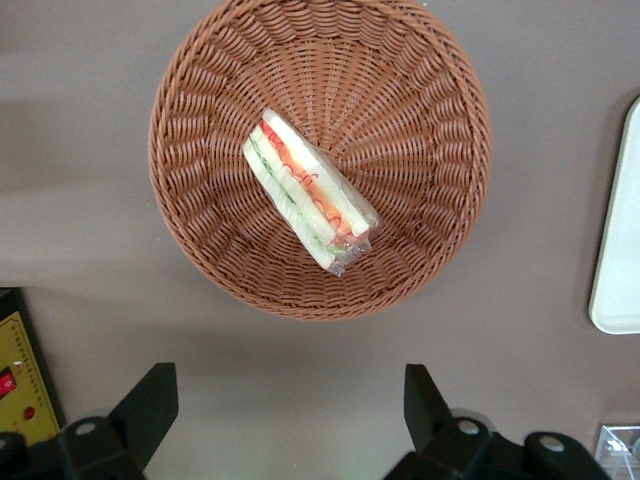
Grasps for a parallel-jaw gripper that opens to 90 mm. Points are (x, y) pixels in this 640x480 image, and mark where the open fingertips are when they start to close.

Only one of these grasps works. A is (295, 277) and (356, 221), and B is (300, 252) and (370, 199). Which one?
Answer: B

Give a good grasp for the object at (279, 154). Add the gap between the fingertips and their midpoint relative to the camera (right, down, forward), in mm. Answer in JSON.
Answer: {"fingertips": [[283, 252], [375, 183]], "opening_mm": 89, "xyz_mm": [4, -20, 296]}

